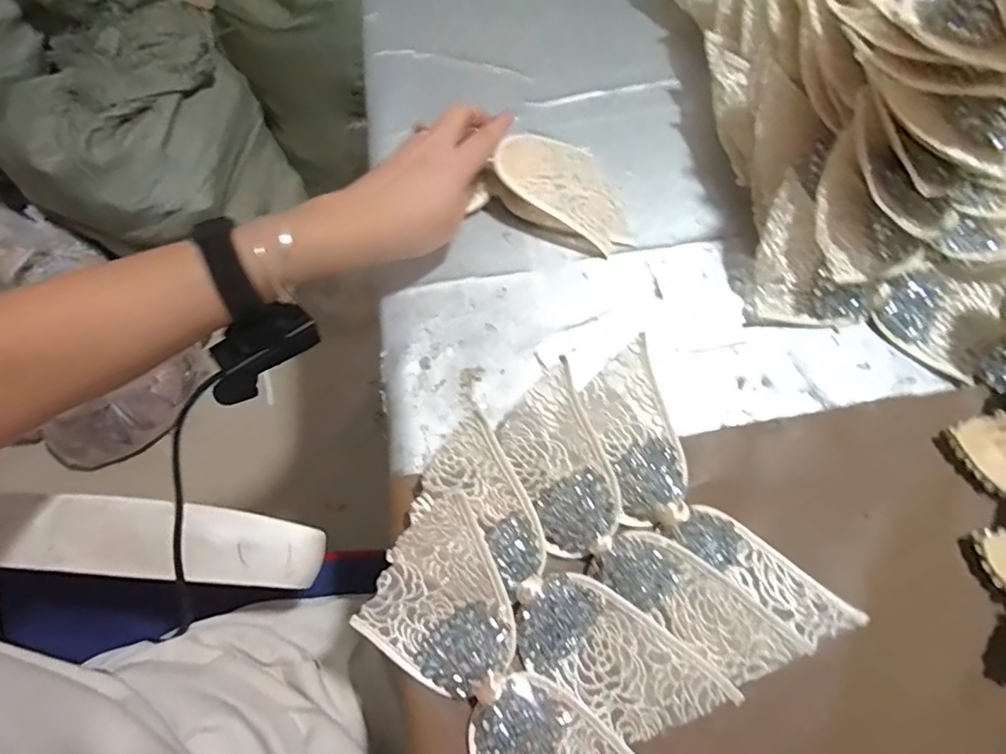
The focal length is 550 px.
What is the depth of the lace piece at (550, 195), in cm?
44.1
